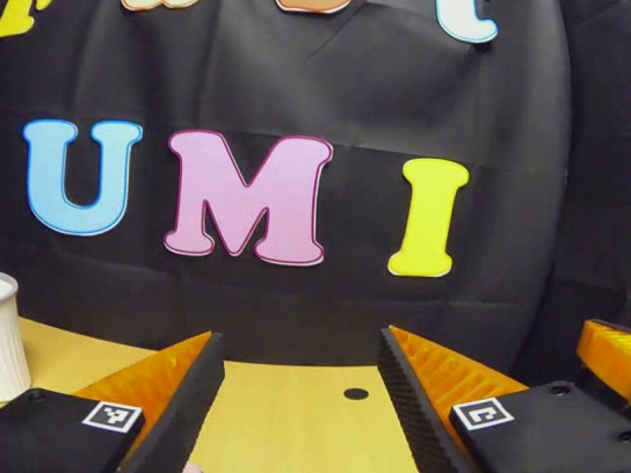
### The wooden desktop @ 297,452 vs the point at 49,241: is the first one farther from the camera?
nope

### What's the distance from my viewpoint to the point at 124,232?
around 707 mm

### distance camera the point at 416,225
around 783 mm

